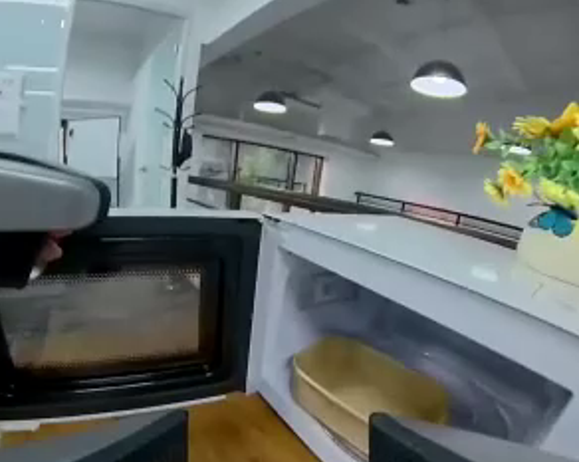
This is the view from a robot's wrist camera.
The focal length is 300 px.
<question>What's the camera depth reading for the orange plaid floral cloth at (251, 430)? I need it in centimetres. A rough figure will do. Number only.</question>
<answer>not in view</answer>
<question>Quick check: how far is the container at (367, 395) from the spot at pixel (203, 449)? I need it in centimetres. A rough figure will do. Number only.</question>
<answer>20</answer>
